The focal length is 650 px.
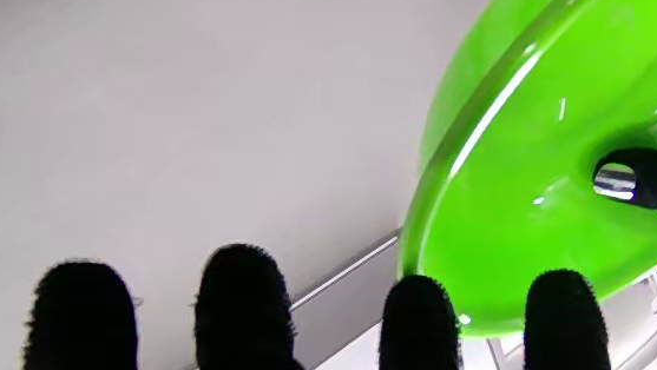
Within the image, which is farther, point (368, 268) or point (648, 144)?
point (368, 268)

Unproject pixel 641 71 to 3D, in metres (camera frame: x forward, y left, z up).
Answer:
(0.224, -0.112, 0.040)

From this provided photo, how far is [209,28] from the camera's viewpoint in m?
0.446

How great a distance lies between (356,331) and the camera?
0.491 metres

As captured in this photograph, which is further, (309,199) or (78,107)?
(309,199)

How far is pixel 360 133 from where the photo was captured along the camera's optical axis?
0.487 meters

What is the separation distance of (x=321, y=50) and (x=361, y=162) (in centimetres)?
8.6

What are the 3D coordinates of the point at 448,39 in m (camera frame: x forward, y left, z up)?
(0.516, -0.097, 0.115)

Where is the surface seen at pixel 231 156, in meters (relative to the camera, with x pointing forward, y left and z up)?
(0.452, 0.064, 0.019)

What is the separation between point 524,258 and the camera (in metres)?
0.257

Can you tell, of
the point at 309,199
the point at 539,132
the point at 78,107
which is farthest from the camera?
the point at 309,199

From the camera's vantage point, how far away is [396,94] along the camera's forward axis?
0.499m

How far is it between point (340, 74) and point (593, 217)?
0.857ft

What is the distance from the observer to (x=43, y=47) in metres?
0.412

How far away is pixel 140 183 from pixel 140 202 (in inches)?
0.48

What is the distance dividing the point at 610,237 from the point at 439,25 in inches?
11.52

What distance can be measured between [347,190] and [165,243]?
0.136 m

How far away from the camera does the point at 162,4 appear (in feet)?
1.429

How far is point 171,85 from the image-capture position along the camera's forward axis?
17.23 inches

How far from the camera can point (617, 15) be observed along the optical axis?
8.04 inches

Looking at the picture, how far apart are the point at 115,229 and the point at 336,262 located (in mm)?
157

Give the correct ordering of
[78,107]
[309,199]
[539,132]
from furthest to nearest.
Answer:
[309,199] > [78,107] > [539,132]
